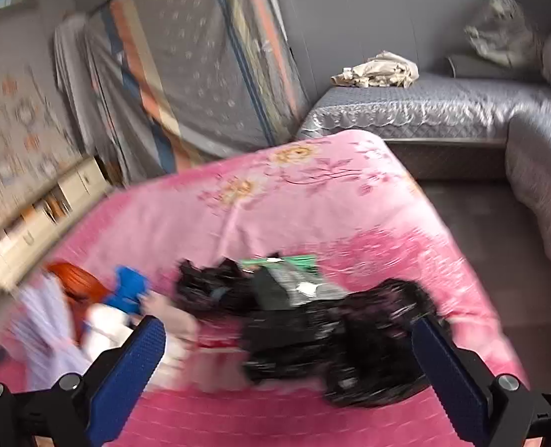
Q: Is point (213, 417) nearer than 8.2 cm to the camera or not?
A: No.
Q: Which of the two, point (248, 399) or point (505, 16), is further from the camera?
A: point (505, 16)
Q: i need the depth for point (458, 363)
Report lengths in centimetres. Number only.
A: 7.1
